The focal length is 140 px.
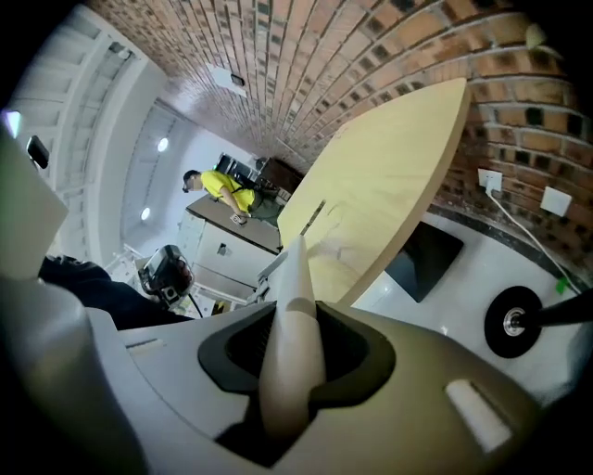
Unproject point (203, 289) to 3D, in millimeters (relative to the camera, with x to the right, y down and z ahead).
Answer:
(-1063, 621, 1327)

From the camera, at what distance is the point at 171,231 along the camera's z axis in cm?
472.8

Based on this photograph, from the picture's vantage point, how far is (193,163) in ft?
13.67

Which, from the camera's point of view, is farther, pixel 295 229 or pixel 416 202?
pixel 295 229

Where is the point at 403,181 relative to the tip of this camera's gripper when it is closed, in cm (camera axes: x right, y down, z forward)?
(16.9, -13.5, 7.3)

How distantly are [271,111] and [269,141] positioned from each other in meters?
1.00

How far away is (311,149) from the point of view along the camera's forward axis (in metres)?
1.23

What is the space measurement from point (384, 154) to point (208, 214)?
2550 millimetres

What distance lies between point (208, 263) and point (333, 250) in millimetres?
2749

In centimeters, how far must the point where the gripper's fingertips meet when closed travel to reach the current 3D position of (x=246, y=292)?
306.5

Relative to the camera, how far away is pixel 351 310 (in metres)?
0.09

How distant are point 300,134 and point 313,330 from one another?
50.90 inches

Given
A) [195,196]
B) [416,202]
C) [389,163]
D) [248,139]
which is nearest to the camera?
[416,202]

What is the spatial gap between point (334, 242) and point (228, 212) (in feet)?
9.05

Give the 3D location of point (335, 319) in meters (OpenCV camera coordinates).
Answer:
(0.024, 0.054, 0.079)

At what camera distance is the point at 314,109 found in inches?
23.66

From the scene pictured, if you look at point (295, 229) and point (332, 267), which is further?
point (295, 229)

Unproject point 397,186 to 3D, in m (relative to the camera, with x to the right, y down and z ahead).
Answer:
(0.155, -0.076, 0.187)

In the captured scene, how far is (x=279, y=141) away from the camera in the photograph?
1.53 m

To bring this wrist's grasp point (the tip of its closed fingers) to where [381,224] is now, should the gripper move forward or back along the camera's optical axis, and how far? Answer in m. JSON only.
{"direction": "forward", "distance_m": 0.079}

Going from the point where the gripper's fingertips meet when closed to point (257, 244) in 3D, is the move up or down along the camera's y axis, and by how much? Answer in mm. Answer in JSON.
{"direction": "down", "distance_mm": 127}

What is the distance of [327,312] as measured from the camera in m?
0.09

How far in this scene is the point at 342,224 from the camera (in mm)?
263

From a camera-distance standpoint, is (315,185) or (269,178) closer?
(315,185)

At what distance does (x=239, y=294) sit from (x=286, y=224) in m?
2.79

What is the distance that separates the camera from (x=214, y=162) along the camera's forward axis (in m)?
4.39

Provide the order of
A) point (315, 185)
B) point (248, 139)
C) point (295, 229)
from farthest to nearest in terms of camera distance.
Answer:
point (248, 139)
point (315, 185)
point (295, 229)
